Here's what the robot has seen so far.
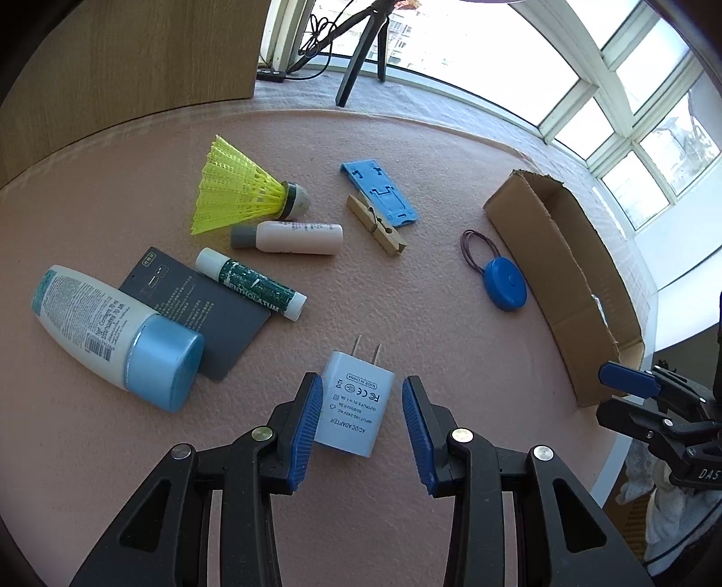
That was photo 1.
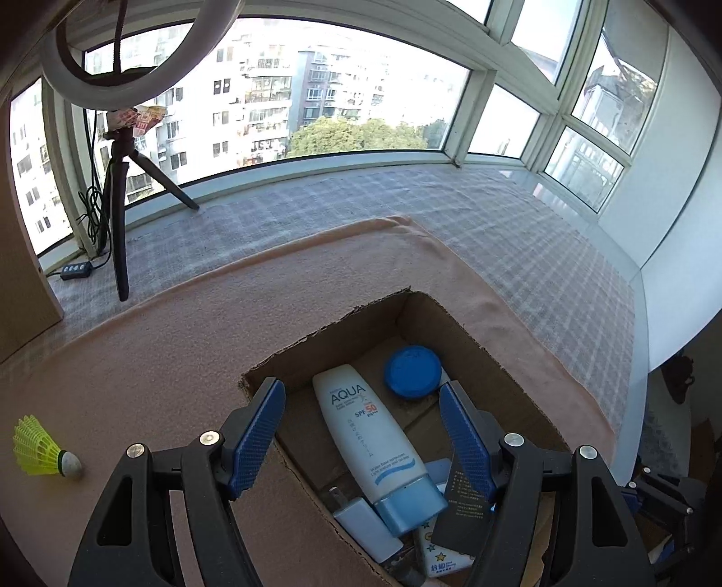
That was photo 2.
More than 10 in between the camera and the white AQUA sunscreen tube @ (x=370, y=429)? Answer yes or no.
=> no
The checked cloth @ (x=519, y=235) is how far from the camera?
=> 20.5 in
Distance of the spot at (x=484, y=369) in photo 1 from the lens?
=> 7.5 in
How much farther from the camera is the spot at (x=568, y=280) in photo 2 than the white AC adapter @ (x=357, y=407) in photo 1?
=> 13.2 in
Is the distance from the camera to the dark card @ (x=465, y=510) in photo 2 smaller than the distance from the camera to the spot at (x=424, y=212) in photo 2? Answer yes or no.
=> yes
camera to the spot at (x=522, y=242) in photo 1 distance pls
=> 9.6 in
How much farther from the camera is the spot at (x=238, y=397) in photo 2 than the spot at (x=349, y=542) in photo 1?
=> 3.8 in
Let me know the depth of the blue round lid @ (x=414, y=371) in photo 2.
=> 9.4 in
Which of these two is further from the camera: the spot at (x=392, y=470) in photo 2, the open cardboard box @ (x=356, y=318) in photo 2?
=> the open cardboard box @ (x=356, y=318) in photo 2
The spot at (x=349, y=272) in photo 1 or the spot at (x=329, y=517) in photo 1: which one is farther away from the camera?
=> the spot at (x=349, y=272) in photo 1
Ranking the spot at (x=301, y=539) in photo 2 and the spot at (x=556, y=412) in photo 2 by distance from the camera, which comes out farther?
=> the spot at (x=556, y=412) in photo 2
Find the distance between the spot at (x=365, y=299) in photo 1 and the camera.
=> 7.1 in
